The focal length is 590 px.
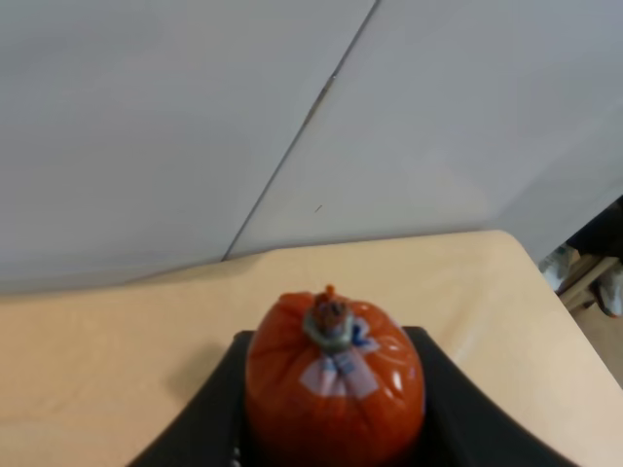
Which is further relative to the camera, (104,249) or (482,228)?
(482,228)

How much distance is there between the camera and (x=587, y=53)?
0.58 metres

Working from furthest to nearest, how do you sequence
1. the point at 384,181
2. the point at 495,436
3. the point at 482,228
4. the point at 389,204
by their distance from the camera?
the point at 482,228 > the point at 389,204 > the point at 384,181 > the point at 495,436

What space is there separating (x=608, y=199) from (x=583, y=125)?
1.309ft

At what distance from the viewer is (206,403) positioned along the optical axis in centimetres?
8.9

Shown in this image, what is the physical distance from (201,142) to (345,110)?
0.12 m

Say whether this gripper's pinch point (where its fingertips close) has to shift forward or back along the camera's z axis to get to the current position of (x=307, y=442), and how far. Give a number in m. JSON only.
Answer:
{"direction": "back", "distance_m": 0.036}

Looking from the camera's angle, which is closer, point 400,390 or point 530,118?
point 400,390

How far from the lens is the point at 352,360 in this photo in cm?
8.6

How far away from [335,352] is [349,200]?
52.8 cm

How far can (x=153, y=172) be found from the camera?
0.44 m

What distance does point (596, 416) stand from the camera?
0.67m

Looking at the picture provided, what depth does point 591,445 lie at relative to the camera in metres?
0.64

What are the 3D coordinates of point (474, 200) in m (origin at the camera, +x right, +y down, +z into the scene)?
(0.206, -0.044, 0.767)

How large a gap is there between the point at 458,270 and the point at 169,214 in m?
0.39

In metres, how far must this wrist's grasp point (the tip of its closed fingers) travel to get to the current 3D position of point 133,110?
0.30

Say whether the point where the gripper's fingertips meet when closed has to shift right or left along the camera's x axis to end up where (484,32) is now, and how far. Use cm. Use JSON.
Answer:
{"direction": "right", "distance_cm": 13.0}

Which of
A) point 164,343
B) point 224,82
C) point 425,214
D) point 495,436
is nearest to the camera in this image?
point 495,436

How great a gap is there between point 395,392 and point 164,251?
1.531ft

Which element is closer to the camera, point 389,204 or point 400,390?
point 400,390

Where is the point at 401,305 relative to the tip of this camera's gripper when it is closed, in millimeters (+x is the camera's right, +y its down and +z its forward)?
(90, 48, 521)

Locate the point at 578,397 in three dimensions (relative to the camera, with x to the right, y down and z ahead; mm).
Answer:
(298, 184, 677)

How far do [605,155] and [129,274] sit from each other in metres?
0.68

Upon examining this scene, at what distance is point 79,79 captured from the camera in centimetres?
33.9

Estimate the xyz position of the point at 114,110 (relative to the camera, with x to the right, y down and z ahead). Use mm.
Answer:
(-124, -77, 370)

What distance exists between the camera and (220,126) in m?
0.43

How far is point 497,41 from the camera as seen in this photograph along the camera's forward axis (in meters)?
0.49
